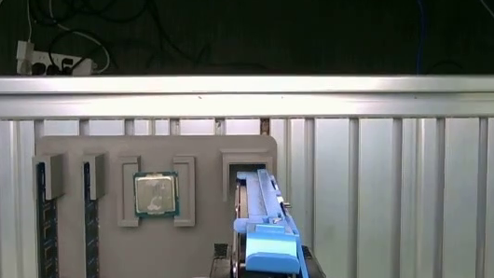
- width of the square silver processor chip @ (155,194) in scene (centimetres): 3.6
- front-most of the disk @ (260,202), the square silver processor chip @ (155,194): disk
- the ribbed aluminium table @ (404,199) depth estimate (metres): 0.335
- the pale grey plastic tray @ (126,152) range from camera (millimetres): 314
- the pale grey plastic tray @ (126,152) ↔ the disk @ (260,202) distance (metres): 0.168
